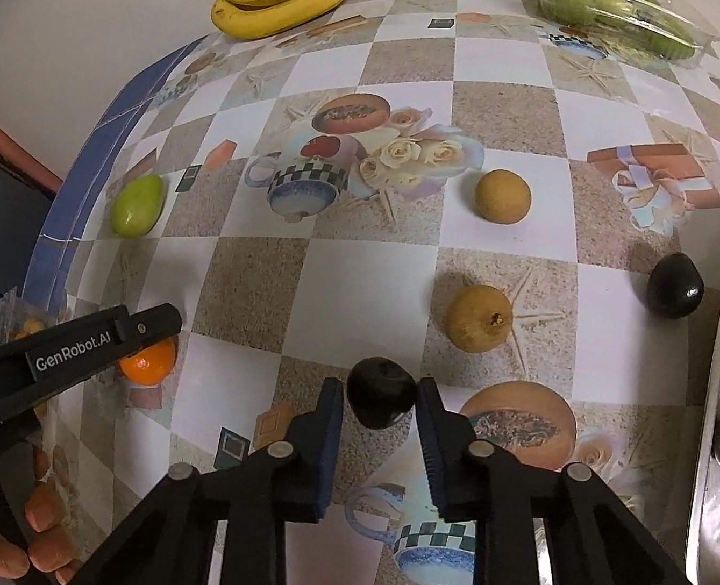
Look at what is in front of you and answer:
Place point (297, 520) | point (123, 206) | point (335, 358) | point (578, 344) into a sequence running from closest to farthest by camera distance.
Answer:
point (297, 520), point (578, 344), point (335, 358), point (123, 206)

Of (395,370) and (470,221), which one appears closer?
(395,370)

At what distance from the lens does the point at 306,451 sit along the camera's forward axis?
8.0cm

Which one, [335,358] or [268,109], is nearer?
[335,358]

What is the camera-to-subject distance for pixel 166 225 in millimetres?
216

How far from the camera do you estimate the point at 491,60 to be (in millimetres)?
175

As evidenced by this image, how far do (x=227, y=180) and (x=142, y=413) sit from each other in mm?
168

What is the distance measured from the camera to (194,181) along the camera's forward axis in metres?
0.221

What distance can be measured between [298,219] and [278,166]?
0.047 meters

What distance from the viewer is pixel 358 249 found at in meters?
0.160

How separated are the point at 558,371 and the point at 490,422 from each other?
36 mm

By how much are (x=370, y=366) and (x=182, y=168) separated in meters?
0.232

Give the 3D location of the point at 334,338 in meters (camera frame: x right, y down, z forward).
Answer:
(-0.012, 0.021, 0.149)

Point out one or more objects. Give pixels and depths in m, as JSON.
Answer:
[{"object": "brown round fruit", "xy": [478, 318], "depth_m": 0.112}, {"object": "dark plum", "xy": [382, 398], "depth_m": 0.112}]

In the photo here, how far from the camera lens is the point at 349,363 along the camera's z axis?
0.144 m

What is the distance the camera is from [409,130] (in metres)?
0.174

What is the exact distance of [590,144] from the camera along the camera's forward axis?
13.8cm

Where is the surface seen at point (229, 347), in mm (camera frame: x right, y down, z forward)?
(-70, 29, 165)
